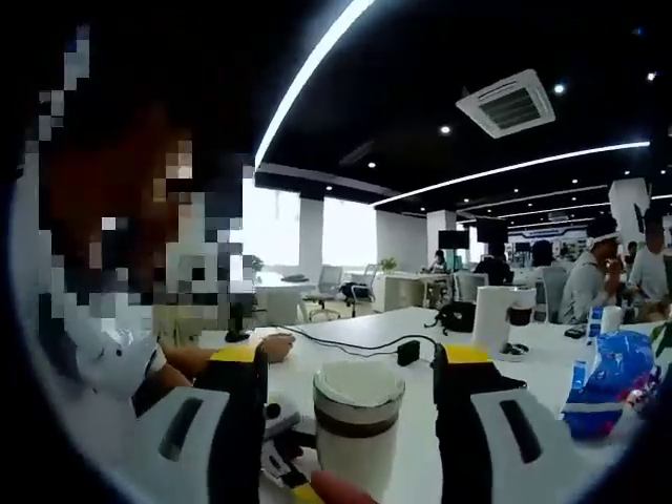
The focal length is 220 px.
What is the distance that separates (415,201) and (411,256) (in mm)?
1634

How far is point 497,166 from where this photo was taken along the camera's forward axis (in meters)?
3.46

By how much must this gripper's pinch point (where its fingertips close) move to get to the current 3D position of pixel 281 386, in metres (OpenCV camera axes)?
(-0.162, 0.265, 0.292)

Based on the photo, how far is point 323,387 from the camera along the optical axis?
0.12m

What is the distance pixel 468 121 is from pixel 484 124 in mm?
480

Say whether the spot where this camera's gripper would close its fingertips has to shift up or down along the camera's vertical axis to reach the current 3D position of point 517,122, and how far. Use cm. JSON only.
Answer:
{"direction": "up", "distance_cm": 158.7}

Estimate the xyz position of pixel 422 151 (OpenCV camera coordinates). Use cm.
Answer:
(135.9, -173.4, 359.9)

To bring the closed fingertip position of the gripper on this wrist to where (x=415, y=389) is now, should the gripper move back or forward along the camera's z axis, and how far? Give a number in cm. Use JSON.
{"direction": "forward", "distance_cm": 29.0}

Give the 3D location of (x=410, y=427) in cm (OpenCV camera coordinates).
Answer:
(10.9, 31.7, 28.1)

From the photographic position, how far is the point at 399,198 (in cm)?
590.7

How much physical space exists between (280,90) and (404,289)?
3820mm

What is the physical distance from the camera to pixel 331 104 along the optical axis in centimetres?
252.2

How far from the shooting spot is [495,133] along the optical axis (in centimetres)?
219.3

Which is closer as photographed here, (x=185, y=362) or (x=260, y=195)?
(x=185, y=362)

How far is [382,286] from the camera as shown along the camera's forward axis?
13.456 ft

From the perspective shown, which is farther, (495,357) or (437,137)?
(437,137)

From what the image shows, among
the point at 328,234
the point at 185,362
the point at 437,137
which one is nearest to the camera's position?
the point at 185,362

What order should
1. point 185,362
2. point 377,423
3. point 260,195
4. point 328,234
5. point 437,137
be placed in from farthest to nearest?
point 328,234 > point 260,195 > point 437,137 > point 185,362 > point 377,423

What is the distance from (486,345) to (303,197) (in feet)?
17.68

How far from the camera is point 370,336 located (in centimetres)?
81.5

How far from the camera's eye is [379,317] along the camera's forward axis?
1120mm

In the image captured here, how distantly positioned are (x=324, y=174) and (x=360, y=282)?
2.63m

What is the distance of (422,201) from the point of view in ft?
20.18

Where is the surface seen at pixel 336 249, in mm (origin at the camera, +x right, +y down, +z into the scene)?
(-287, 54, 5739)

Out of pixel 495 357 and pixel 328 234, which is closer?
pixel 495 357

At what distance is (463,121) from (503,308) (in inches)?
121.05

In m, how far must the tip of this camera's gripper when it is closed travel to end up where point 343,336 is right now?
0.74
